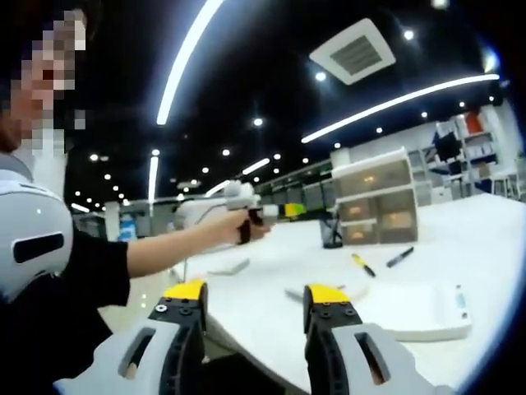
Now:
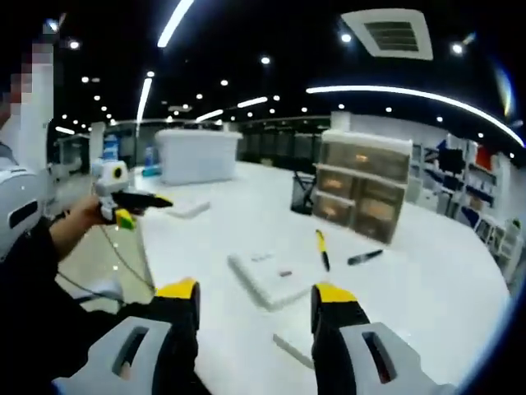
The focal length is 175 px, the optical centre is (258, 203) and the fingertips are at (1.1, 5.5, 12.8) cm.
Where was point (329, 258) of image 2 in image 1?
[371, 268]
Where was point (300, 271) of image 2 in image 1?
[351, 284]
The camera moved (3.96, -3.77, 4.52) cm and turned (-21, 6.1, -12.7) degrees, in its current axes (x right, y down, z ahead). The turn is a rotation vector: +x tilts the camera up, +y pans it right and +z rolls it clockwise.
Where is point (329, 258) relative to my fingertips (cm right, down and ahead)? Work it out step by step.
Same point in image 1: (371, 268)
Lens distortion: too large to triangulate
Estimated depth ≈ 27.8 cm
Right of the camera ≈ 12.4 cm
Down from the camera ≈ 9.6 cm
From the fingertips = (right, down, depth) − fingertips = (12.4, 9.6, 27.8) − (1.1, 5.5, 12.8) = (11.3, 4.1, 15.0) cm
Between the fingers? no
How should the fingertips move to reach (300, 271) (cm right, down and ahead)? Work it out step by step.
Same point in image 1: (351, 284)
Lens distortion: too large to triangulate
Estimated depth ≈ 23.2 cm
Right of the camera ≈ 6.0 cm
Down from the camera ≈ 9.8 cm
From the fingertips = (right, down, depth) − fingertips = (6.0, 9.8, 23.2) − (1.1, 5.5, 12.8) = (4.9, 4.3, 10.4) cm
Between the fingers? no
